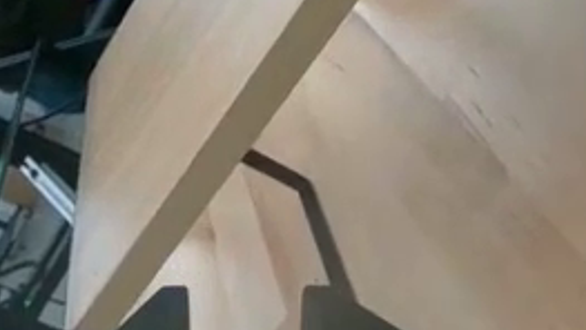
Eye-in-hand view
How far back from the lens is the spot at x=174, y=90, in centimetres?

25.5

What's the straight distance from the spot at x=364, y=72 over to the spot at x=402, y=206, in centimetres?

12.1

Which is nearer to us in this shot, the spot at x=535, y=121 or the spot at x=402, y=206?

spot at x=535, y=121

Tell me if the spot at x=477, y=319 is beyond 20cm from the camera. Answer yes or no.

Yes

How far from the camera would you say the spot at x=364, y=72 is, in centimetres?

46.4

